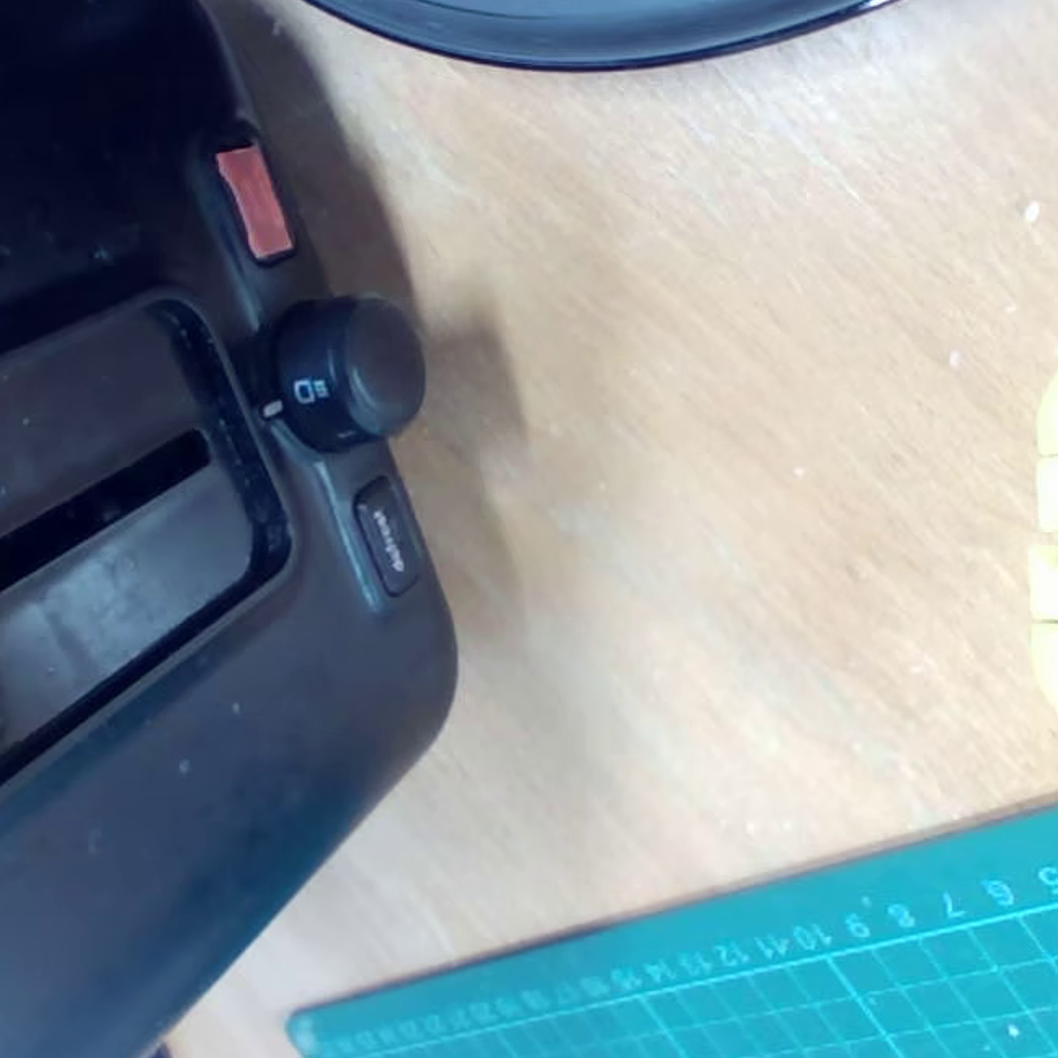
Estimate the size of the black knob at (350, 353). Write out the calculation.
True span ≈ 3.2 cm
Opposite edges: (344, 299), (361, 440)
Apparent span = √((361 - 344)² + (440 - 299)²) = 142 px
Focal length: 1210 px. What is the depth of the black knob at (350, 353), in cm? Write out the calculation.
Distance = focal length × true span / apparent span = 1210 × 3.2 / 142 = 27.3 cm
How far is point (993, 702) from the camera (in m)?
0.293
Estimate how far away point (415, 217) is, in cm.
32.4
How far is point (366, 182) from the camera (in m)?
0.328
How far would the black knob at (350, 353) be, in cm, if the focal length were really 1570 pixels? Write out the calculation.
Distance = focal length × true span / apparent span = 1570 × 3.2 / 142 = 35.4 cm
